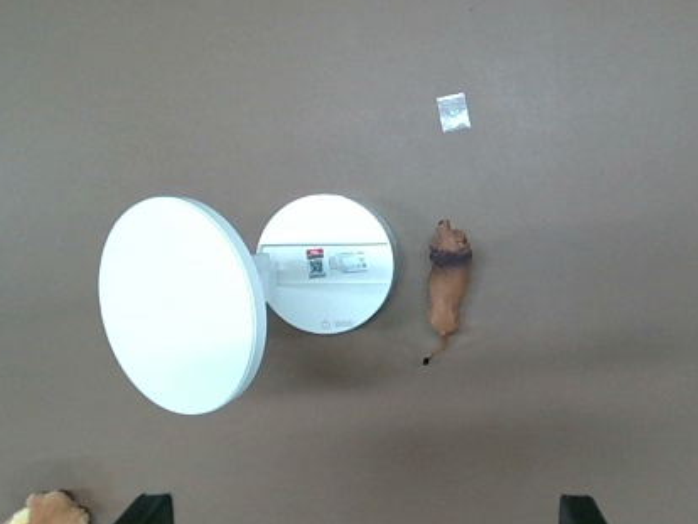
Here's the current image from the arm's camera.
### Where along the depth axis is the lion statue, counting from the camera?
About 509 mm from the camera.

